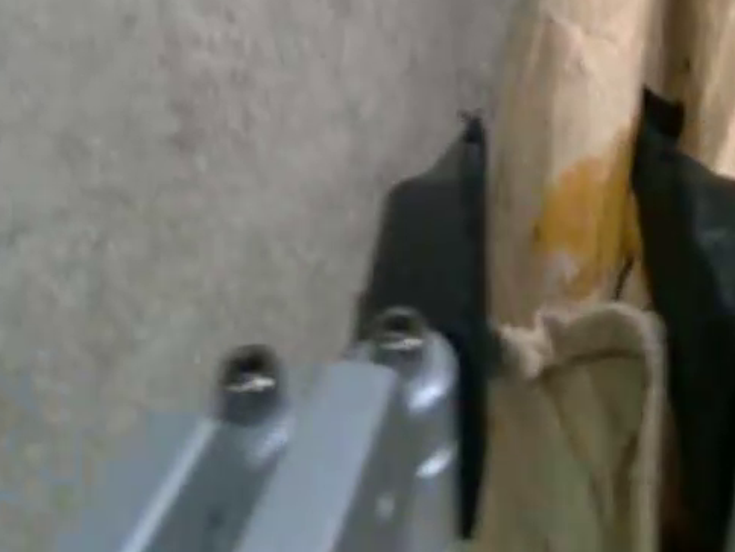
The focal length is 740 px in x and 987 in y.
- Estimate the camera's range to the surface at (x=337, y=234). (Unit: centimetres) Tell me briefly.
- 15.0 centimetres, roughly.
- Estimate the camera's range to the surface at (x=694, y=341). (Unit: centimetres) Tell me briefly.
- 9.2 centimetres, roughly.
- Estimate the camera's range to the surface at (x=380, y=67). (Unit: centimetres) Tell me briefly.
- 16.0 centimetres, roughly.
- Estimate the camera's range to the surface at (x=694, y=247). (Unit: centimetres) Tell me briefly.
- 9.4 centimetres, roughly.
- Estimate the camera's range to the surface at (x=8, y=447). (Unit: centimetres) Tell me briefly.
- 13.7 centimetres, roughly.
